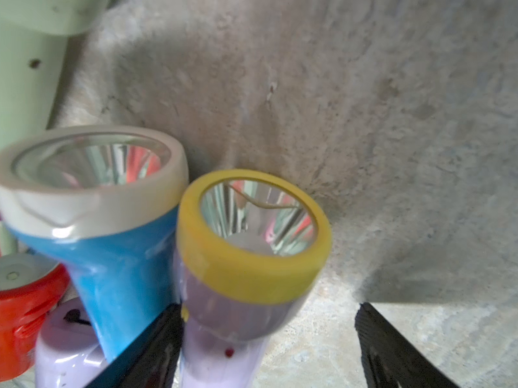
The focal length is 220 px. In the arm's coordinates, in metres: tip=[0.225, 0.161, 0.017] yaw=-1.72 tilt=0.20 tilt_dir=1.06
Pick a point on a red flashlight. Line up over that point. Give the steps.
Red flashlight: at (8, 285)
Spot straight below the gripper: (270, 289)
Gap right in the picture ≈ -0.119 m
Gap up in the picture ≈ 0.006 m
Picture right, in the arm's axes = (cos(yaw), sin(yaw)) = (cos(-1.72), sin(-1.72)) = (-0.149, -0.989)
Picture up, in the arm's axes = (-sin(yaw), cos(yaw)) = (0.989, -0.149)
Move = gap right × picture right + gap up × picture up = -0.119 × (-0.149, -0.989) + 0.006 × (0.989, -0.149) = (0.024, 0.117) m
New position = tip + move = (0.225, 0.161) + (0.024, 0.117) = (0.249, 0.278) m
Length of the move = √(0.024² + 0.117²) = 0.119 m
Lined up to begin with (within 0.02 m)? 0.119 ≥ 0.02, so no
